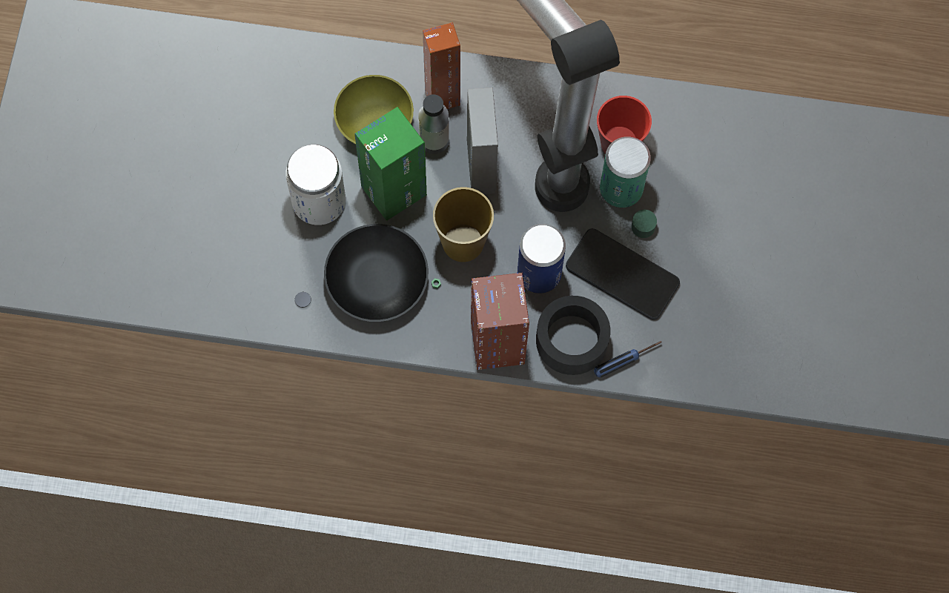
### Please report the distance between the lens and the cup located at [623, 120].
It's 281 centimeters away.

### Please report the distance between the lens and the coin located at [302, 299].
Close to 273 centimeters.

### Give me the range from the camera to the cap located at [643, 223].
Depth: 275 centimeters.

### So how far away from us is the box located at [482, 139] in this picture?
Somewhere near 263 centimeters.

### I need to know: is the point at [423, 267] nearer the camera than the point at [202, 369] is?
yes

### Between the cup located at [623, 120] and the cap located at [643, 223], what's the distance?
Around 17 centimeters, point to point.

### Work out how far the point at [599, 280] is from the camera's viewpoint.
274 centimeters or so.

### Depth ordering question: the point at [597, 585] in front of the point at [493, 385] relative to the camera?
yes

